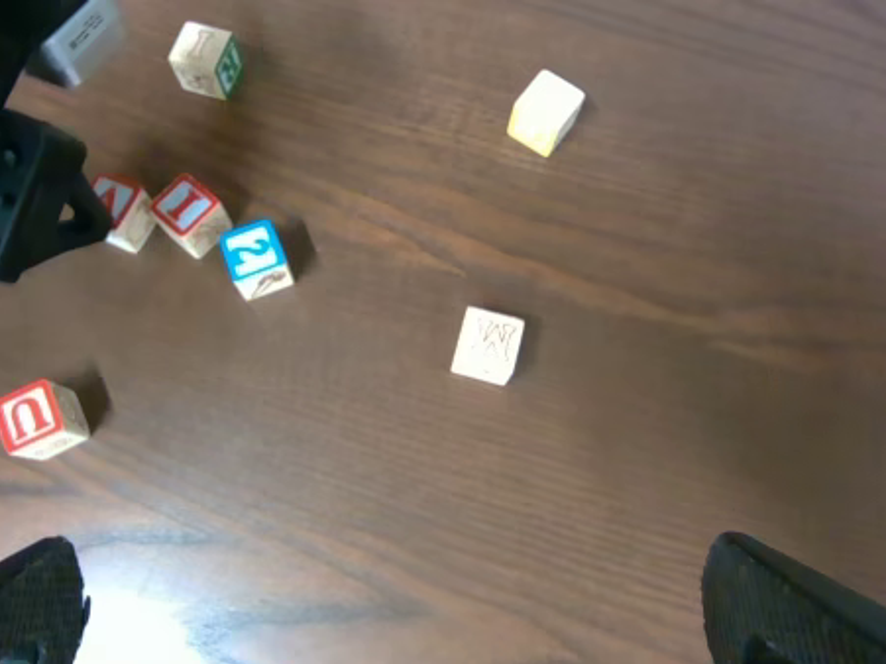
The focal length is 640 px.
> Pushing the pale block at <488, 352> in a straight line until it touches the red-printed block at <42, 423>: which way does the pale block at <488, 352> travel in the camera's view, left or right?
left
> With image x growing to the right, if the target is the red-printed block at <42, 423> and the gripper is at the pale block at <488, 352>, is the error (target x minus gripper x) positive or negative?
negative
